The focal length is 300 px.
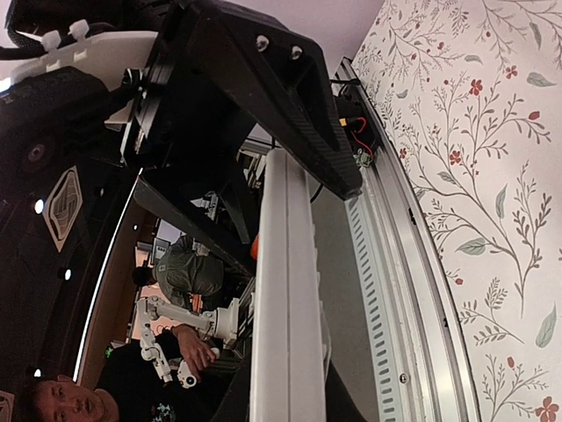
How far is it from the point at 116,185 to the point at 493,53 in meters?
5.278

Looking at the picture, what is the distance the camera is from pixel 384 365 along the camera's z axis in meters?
0.287

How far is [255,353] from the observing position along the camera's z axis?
0.063 meters

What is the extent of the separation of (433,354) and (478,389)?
0.061 meters

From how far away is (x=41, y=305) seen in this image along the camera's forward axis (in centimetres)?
294.3

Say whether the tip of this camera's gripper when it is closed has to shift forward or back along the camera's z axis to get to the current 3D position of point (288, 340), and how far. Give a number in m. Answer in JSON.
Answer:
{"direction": "back", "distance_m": 0.029}

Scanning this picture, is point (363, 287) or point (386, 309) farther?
point (363, 287)

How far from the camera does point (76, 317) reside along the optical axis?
351.5 centimetres

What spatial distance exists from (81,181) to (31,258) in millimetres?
1349

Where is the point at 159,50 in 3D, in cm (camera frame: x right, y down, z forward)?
(-5.2, -6.8, 10.8)

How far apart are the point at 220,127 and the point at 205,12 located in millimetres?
74

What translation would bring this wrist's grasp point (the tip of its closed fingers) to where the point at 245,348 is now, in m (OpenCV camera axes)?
(-0.129, 0.424, 0.860)

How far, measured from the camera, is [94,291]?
149.84 inches

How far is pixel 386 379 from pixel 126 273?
4.887 meters

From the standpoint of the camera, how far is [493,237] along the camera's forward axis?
202mm

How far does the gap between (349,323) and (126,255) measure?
4865 millimetres

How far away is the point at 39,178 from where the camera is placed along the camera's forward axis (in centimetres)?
8.6

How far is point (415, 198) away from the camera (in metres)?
0.313

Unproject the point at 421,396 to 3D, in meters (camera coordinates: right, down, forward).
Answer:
(0.130, 0.174, 0.223)

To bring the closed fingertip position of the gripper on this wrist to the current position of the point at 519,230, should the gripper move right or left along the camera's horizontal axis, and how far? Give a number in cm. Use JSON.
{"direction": "right", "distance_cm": 17.9}

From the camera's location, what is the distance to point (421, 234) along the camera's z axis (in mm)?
292

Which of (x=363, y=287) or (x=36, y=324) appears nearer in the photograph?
(x=363, y=287)

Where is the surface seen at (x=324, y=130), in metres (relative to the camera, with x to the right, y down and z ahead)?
(0.017, -0.032, 0.116)

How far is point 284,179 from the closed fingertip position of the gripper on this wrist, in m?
0.064

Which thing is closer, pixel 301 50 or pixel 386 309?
pixel 301 50

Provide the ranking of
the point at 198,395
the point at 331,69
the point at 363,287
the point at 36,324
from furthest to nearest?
1. the point at 36,324
2. the point at 198,395
3. the point at 331,69
4. the point at 363,287

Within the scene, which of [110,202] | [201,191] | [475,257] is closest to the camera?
[201,191]
